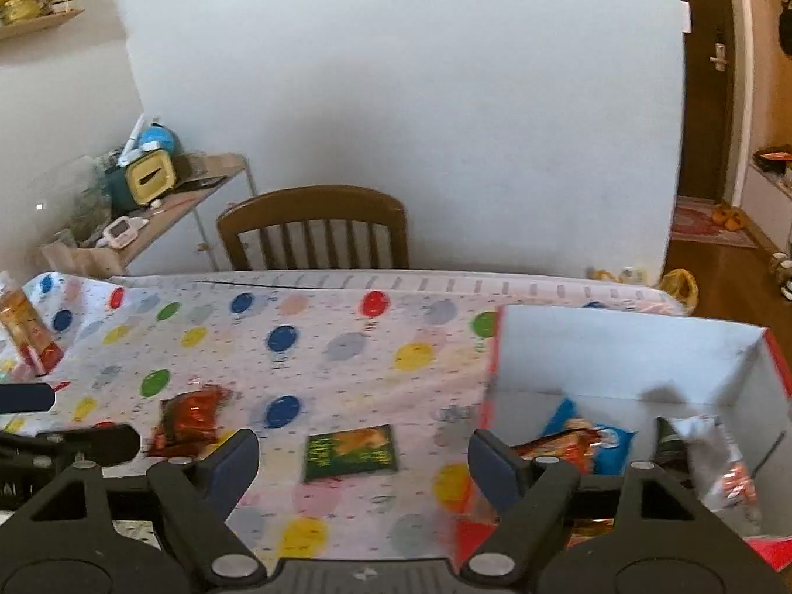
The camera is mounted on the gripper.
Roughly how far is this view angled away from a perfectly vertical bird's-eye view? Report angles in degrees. 56
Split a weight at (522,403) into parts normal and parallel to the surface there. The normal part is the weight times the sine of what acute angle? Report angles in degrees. 88
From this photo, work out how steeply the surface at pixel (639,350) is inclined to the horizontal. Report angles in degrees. 85
